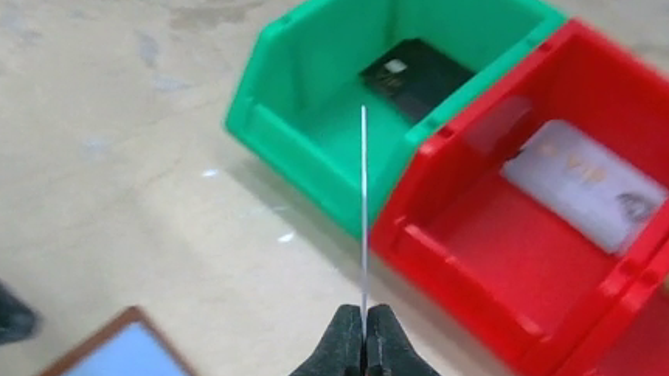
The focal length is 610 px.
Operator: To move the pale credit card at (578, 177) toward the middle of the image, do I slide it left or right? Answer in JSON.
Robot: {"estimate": "left"}
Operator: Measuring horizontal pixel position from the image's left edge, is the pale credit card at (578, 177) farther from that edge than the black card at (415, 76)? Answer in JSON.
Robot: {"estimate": "yes"}
